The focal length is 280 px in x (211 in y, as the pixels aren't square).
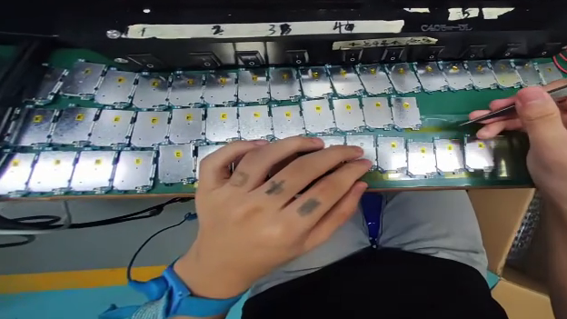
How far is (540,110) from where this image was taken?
127 mm

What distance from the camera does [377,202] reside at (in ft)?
1.834

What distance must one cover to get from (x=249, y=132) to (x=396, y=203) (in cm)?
35.1

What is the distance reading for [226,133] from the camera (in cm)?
22.0

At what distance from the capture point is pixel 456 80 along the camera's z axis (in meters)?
0.198

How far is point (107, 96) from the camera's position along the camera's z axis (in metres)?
0.237

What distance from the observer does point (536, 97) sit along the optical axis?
0.411ft

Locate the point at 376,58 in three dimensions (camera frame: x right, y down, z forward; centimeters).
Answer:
(7.2, -10.8, 20.8)

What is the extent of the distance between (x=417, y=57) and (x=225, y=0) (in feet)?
0.485

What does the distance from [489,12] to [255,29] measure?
0.532ft

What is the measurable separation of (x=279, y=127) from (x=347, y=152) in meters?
0.058

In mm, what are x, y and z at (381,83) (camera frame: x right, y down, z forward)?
(75, -79, 207)

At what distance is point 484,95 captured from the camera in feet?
0.639

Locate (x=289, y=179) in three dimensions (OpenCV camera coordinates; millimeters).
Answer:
(5, 15, 173)

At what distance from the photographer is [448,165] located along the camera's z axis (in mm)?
194

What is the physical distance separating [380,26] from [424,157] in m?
0.127

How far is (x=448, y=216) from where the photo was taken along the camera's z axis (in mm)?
410

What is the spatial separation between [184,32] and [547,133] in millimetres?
227
